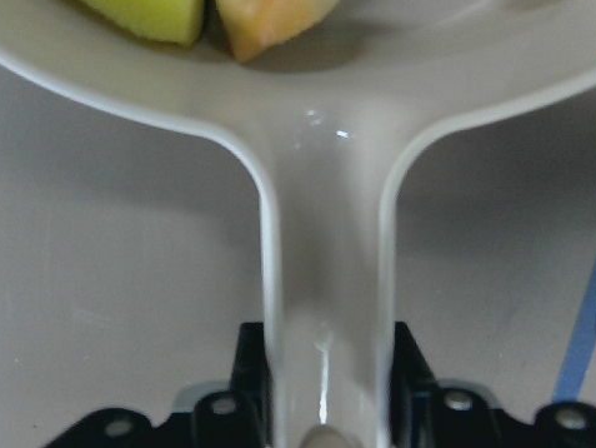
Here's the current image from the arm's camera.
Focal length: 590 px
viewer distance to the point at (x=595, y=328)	22 cm
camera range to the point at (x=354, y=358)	15 cm
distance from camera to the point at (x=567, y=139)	19 cm
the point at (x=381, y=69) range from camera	17 cm
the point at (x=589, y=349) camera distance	22 cm
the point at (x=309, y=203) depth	15 cm
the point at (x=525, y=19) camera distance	17 cm
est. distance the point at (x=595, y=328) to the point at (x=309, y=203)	13 cm
